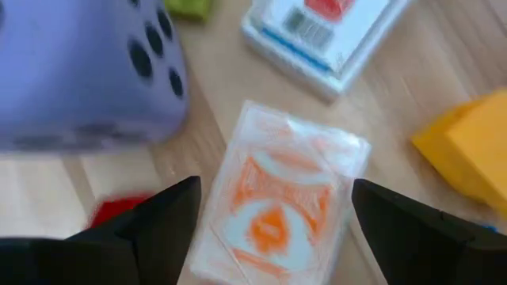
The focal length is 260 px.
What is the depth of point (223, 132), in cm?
15.3
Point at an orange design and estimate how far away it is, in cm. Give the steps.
Location: (281, 198)
Edge pixels: (237, 183), (326, 215)
Size in pixels = √((326 - 237)² + (215 - 183)²) = 95 px
Physical size ≈ 4.7 cm
Distance from the camera = focal length × physical size / size in pixels = 260 × 4.7 / 95 = 12.9 cm
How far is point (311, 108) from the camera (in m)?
0.148
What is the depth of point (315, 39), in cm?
13.2
